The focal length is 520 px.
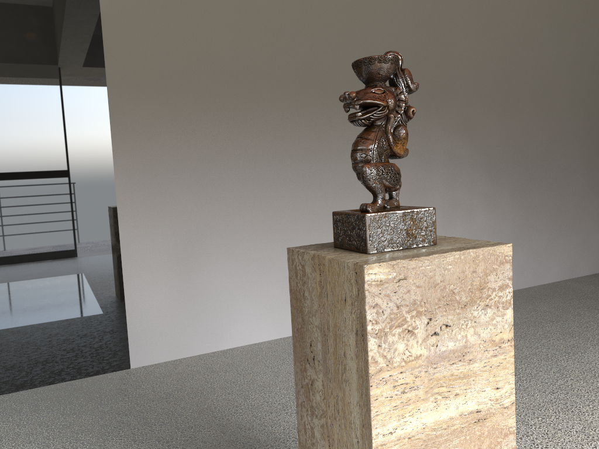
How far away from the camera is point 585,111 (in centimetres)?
373

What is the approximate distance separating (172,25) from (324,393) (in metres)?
1.99

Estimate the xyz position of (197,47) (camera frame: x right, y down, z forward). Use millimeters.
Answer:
(-485, -819, 2466)

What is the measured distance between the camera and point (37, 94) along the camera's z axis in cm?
218

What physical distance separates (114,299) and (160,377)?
411 mm

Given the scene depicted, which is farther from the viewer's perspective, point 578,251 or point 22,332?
point 578,251

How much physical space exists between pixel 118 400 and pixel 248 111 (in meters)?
1.44

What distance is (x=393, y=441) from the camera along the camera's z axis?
860 mm

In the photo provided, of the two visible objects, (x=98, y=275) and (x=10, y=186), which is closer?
(x=10, y=186)

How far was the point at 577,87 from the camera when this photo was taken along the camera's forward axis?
3674mm

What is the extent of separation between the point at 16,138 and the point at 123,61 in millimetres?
561

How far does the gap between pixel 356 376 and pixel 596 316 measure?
8.10 ft

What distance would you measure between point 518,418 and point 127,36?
2191mm

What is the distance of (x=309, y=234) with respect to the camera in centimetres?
278

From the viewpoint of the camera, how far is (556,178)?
3622 mm

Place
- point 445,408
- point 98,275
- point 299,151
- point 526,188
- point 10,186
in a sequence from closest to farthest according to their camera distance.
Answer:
point 445,408 < point 10,186 < point 98,275 < point 299,151 < point 526,188

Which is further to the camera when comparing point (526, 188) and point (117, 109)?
point (526, 188)

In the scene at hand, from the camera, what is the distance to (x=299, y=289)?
1036 millimetres

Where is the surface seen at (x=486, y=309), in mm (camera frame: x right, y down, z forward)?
(339, 164, 939)

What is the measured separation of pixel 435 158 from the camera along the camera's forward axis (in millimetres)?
3137

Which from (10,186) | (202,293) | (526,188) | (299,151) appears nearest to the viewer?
(10,186)

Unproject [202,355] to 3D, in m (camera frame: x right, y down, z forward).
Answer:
(-0.47, 0.66, 2.52)

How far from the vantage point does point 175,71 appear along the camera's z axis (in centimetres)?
243
